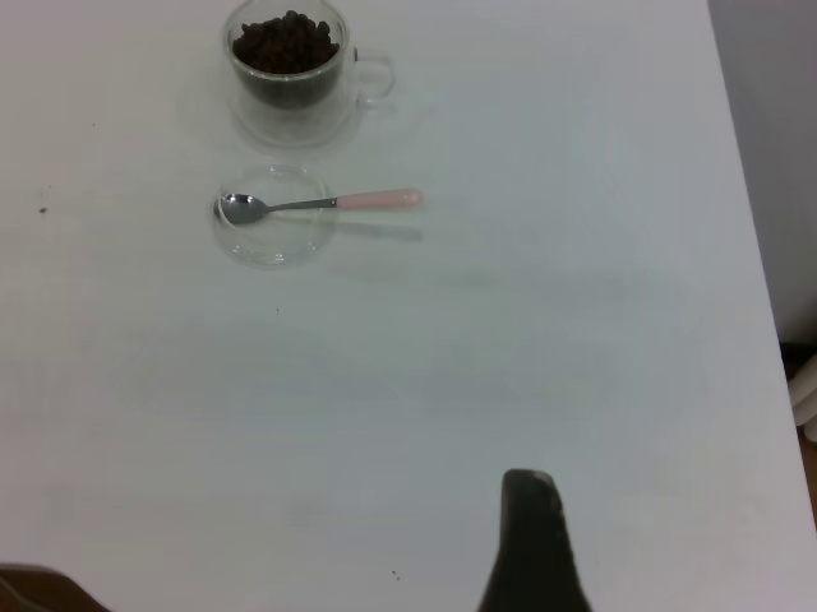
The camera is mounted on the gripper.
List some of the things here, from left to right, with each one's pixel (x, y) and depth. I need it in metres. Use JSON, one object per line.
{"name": "spoon with pink handle", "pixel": [238, 209], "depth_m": 0.546}
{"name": "dark brown coffee beans", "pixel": [291, 43], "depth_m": 0.534}
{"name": "clear glass saucer", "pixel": [294, 236], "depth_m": 0.540}
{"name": "clear glass mug", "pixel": [305, 109], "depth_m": 0.567}

